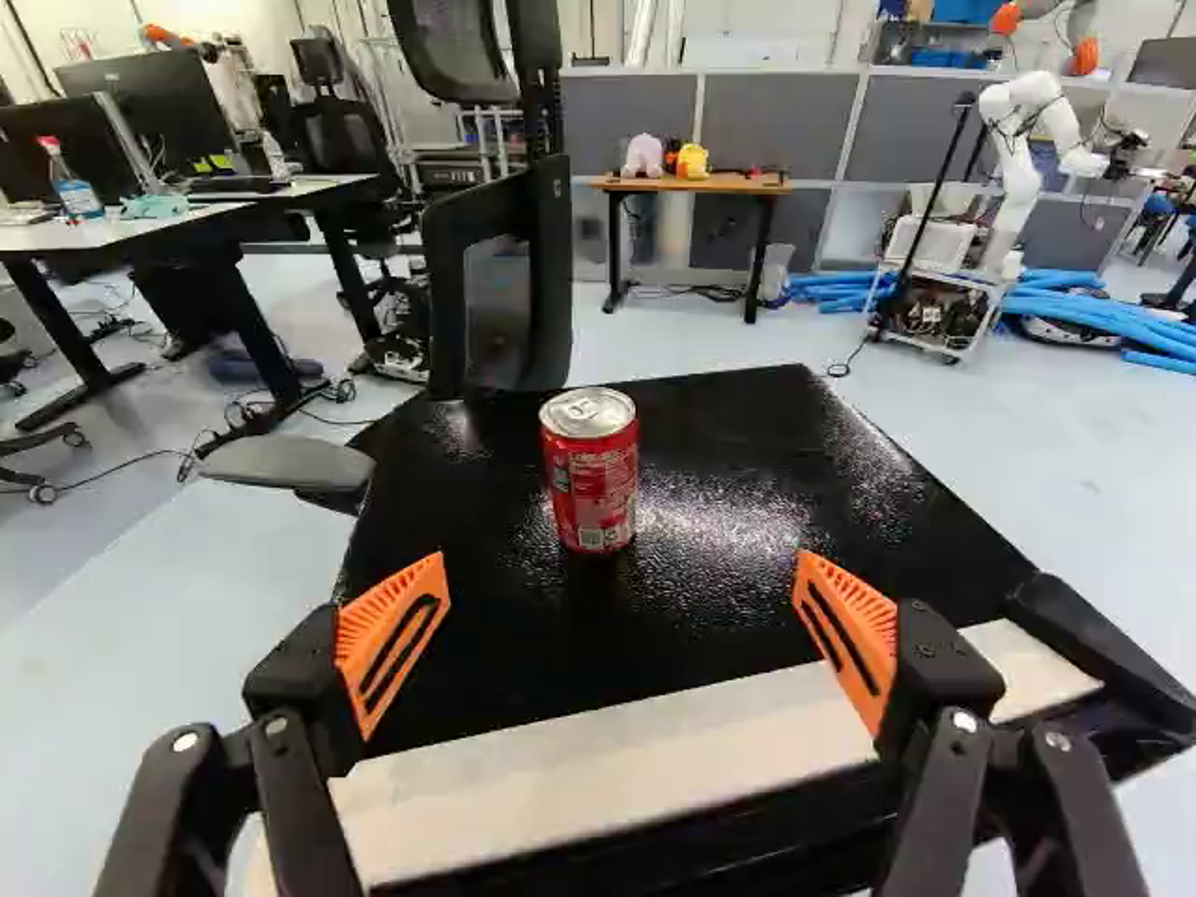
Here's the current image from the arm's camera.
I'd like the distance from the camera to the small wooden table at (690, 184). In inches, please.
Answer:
88.2 inches from the camera.
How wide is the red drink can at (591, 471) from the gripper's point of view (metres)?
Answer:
Somewhere near 0.055 metres.
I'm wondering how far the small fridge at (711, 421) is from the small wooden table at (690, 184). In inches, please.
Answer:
90.1 inches
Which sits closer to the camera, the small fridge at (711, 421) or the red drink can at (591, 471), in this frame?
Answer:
The red drink can is nearer.
